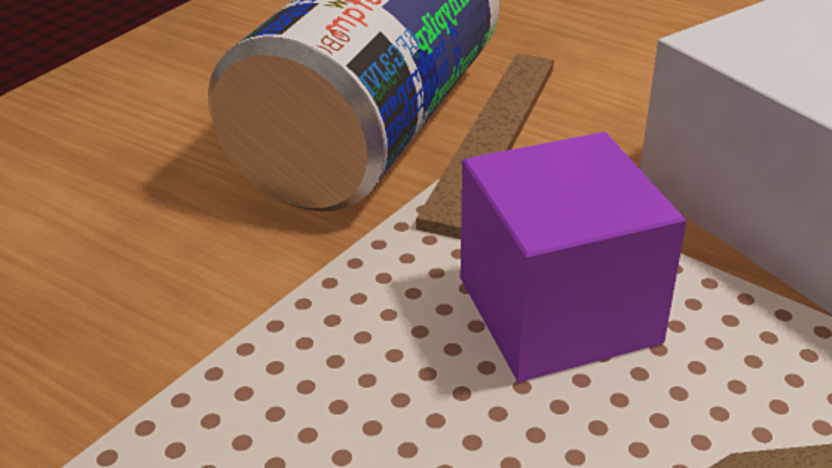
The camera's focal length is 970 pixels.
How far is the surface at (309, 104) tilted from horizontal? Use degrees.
90°
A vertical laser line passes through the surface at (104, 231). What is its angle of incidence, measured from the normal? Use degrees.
0°
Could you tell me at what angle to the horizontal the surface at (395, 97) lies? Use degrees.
70°
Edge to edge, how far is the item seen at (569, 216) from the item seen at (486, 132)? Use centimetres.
1.8 centimetres
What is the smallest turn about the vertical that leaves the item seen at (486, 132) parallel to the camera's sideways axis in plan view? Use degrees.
69°
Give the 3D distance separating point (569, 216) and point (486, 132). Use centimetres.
11.6 centimetres
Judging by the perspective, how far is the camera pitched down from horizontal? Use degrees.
38°
